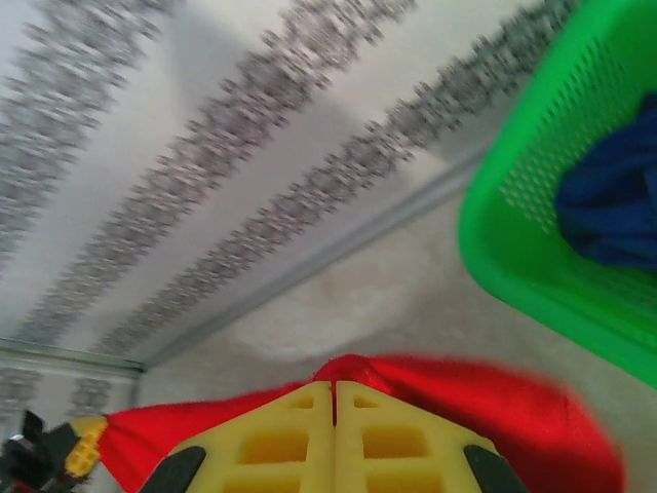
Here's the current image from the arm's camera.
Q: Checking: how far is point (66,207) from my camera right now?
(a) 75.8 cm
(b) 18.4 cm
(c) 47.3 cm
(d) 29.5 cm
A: c
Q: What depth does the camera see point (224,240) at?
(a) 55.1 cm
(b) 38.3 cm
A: a
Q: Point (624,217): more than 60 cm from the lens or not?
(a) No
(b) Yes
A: a
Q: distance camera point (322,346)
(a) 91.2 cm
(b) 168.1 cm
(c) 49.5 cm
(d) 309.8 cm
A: c
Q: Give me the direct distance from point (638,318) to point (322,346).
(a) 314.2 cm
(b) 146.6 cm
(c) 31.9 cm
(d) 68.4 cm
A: c
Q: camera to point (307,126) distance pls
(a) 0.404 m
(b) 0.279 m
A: a
